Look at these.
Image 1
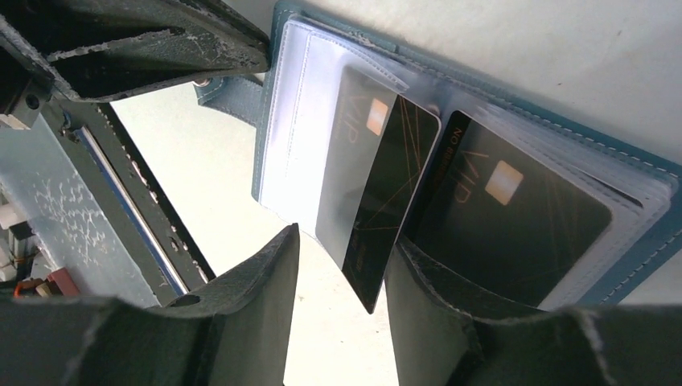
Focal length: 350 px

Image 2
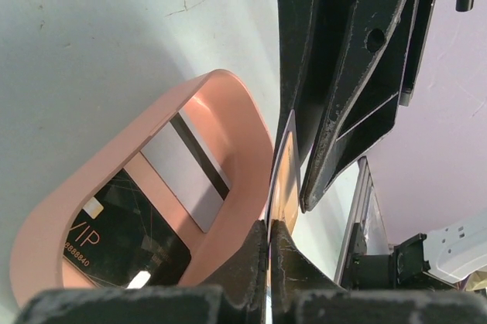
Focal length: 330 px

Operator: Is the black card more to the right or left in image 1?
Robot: Right.
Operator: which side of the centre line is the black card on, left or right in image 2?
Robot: Left.
